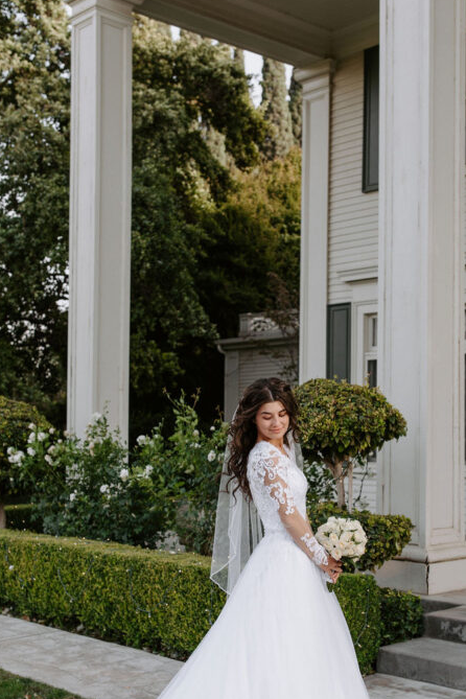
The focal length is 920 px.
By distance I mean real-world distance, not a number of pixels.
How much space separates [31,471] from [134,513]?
4.94ft

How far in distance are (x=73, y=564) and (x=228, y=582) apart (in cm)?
368

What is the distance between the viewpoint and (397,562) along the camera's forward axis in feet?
23.2

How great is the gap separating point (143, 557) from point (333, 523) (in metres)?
3.21

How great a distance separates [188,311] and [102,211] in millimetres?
8986

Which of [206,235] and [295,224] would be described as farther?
[295,224]

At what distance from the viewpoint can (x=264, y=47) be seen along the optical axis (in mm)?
12968

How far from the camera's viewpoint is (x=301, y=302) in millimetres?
13378

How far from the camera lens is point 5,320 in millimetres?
19775

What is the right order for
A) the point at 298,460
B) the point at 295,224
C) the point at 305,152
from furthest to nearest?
the point at 295,224 > the point at 305,152 > the point at 298,460

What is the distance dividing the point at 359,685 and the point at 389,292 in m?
3.77

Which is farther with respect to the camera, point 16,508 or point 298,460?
point 16,508

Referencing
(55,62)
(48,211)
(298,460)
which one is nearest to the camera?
(298,460)

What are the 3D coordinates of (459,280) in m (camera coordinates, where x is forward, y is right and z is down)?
(7.37, 1.80, -0.55)

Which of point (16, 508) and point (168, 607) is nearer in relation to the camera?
point (168, 607)

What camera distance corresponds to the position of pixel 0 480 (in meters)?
10.2

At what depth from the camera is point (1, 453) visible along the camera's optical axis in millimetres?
10015

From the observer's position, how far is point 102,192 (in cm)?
1094

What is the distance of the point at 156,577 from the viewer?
22.5 feet

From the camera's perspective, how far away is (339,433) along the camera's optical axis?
653cm

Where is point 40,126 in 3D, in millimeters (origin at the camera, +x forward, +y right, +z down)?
(18438, -3759, -4322)

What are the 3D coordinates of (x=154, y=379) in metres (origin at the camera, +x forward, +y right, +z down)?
(20.94, -1.79, 0.70)

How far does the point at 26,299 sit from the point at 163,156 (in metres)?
4.48
